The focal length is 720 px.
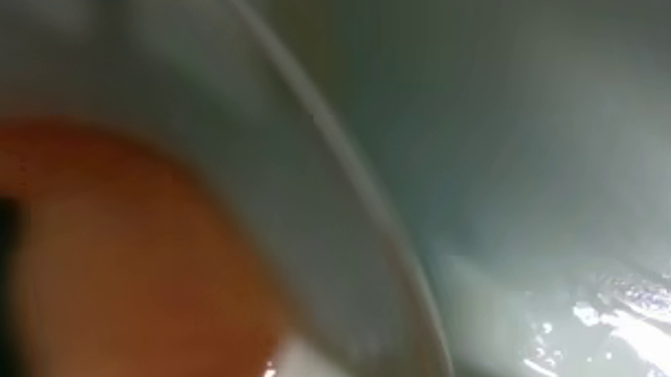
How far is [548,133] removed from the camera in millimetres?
105

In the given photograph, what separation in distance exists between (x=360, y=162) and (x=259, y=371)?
3.5 cm

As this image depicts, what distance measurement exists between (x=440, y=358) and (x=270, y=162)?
0.136ft

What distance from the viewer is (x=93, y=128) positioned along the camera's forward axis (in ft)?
0.37

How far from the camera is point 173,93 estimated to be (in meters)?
0.11

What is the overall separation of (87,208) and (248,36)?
0.03 meters

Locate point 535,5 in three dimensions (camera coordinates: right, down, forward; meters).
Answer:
(0.029, -0.026, 0.100)

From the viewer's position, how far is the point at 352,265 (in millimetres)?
112

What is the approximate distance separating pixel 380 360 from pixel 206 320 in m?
0.03

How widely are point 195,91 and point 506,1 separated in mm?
47

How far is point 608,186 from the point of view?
0.343 feet

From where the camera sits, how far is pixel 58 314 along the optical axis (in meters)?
0.10

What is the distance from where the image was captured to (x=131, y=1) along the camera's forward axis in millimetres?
109

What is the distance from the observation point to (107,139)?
112 millimetres

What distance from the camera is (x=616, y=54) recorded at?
9.9 centimetres

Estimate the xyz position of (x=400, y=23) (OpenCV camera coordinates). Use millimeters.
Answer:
(10, -24, 105)

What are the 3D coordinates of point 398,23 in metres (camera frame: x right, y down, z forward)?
(0.010, -0.024, 0.105)
